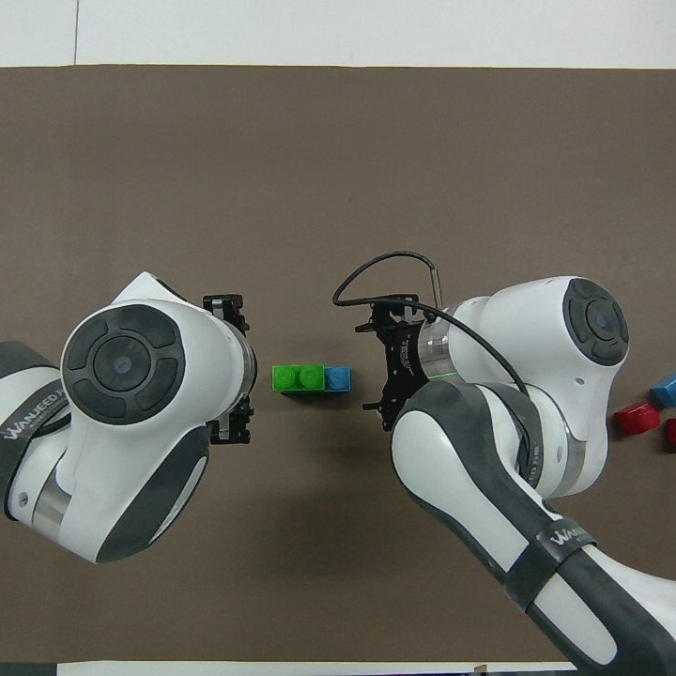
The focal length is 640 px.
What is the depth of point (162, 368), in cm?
36.3
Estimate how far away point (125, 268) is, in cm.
87.3
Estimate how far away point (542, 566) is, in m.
0.390
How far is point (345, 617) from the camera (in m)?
0.816
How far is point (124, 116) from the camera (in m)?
0.889
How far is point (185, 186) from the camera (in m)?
0.885
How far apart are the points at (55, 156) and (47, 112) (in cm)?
6.4
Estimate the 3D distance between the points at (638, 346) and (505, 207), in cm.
25.6
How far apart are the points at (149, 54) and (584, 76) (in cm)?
60.8
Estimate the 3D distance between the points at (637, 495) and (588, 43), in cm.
62.5
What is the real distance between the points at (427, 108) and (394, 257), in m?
0.216
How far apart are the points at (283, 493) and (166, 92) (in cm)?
57.0
